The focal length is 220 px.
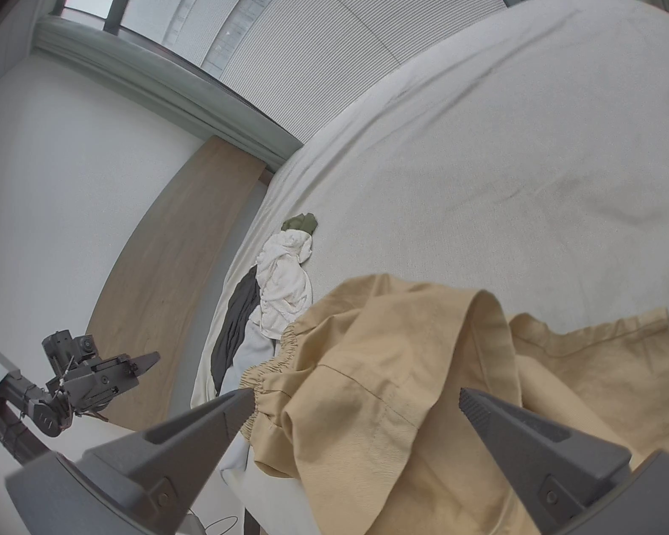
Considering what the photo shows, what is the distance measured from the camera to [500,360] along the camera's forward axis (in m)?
0.092

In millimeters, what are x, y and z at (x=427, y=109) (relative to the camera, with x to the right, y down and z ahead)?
(179, -322, 364)

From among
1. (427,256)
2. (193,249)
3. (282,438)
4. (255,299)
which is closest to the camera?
(282,438)

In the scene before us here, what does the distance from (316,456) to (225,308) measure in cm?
78.7

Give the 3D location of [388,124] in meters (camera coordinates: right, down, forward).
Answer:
(0.121, -0.339, 0.458)

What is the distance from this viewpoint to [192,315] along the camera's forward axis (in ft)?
2.705

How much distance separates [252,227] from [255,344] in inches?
28.82

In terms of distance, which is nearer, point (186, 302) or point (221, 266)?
point (186, 302)

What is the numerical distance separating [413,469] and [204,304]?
3.279 feet

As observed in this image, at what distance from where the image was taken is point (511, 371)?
0.086m

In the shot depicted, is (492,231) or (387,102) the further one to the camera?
(387,102)

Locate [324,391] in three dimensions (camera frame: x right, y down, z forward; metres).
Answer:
(-0.007, 0.072, 0.117)

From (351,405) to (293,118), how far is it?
4.629 ft

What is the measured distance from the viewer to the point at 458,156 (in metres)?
0.251

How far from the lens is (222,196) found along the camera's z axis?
1.088 metres

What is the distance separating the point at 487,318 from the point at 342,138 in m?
0.744

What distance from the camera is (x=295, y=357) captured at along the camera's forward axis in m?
0.222

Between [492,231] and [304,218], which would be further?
[304,218]

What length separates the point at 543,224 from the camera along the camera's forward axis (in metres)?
0.139

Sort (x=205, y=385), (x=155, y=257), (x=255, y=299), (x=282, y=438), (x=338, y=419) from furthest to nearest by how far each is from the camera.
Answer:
1. (x=155, y=257)
2. (x=205, y=385)
3. (x=255, y=299)
4. (x=282, y=438)
5. (x=338, y=419)

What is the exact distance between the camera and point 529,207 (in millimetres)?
154

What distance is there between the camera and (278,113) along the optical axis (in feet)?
3.676

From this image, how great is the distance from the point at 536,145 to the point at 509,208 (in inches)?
3.78
